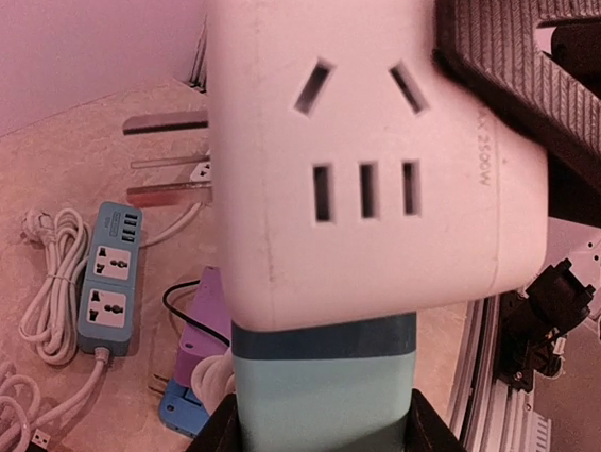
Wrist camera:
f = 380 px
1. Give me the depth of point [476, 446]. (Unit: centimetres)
about 33.8 centimetres
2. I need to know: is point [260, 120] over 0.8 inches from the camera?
yes
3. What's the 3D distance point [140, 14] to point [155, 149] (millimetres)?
about 257 millimetres
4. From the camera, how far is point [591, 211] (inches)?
about 3.2 inches
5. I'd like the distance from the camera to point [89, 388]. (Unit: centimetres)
about 25.1 centimetres
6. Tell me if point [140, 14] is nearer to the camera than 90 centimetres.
yes
